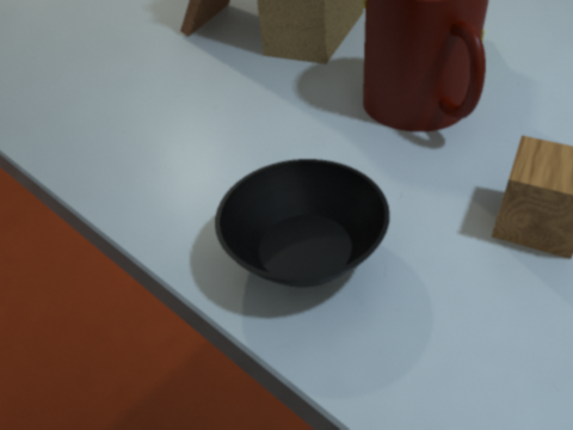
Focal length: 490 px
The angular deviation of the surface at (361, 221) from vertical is 35 degrees.
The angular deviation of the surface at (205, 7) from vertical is 30 degrees.
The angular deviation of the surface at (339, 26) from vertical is 0 degrees.
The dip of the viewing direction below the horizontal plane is 43 degrees.
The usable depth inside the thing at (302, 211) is 3cm.
